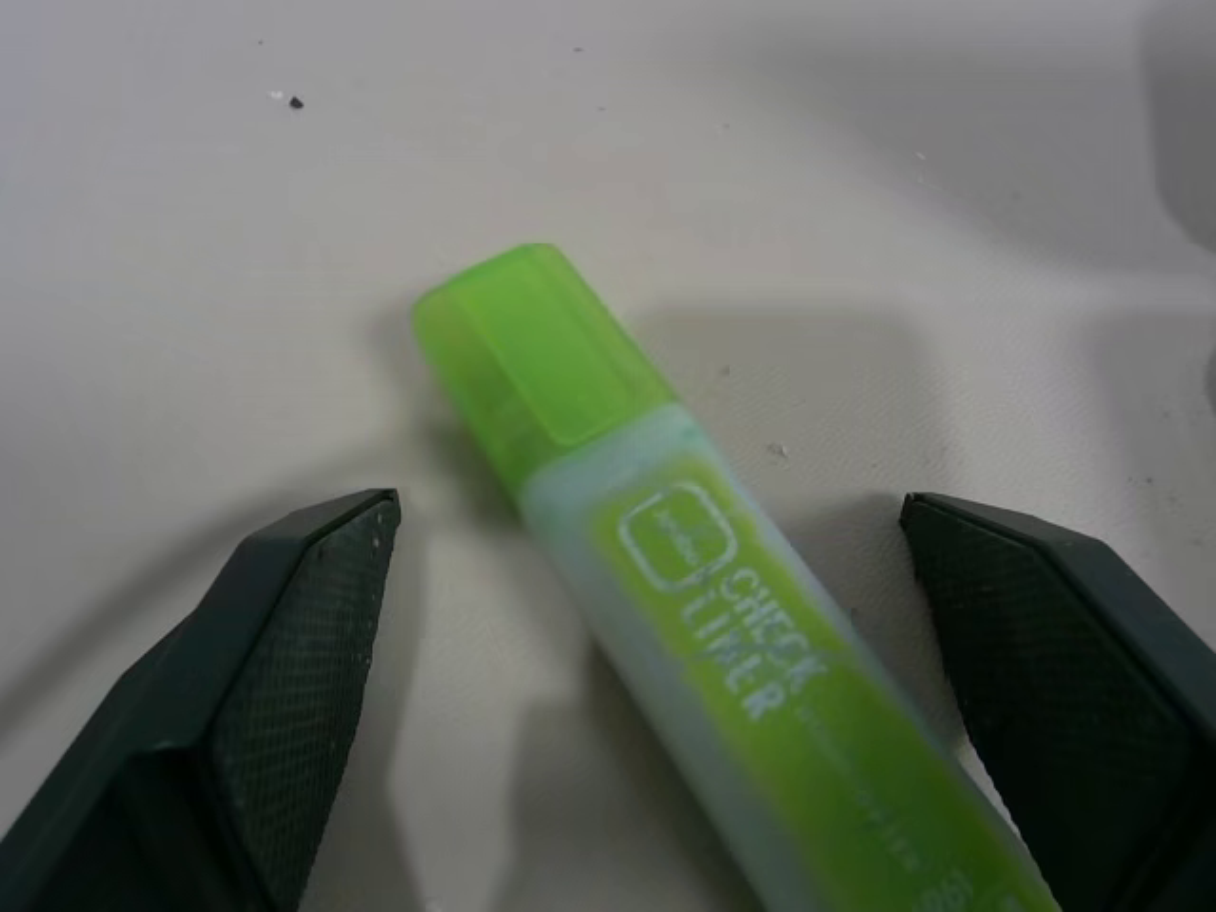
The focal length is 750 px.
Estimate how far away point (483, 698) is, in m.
0.093
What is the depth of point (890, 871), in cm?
7.2
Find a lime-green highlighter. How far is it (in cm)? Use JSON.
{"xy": [829, 789], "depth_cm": 7.4}
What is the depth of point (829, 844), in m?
0.072
